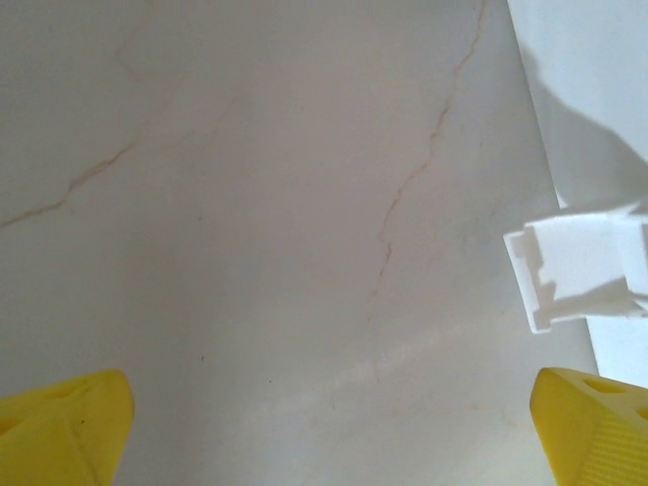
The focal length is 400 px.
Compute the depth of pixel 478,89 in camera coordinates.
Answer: 16.6 centimeters
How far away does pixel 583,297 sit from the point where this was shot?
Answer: 16.2 centimeters
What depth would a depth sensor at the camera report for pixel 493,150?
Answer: 17.4 centimeters
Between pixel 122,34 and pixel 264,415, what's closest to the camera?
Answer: pixel 122,34
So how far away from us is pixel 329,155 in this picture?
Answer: 15.6 centimeters
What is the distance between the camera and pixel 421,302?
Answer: 17.9 centimeters
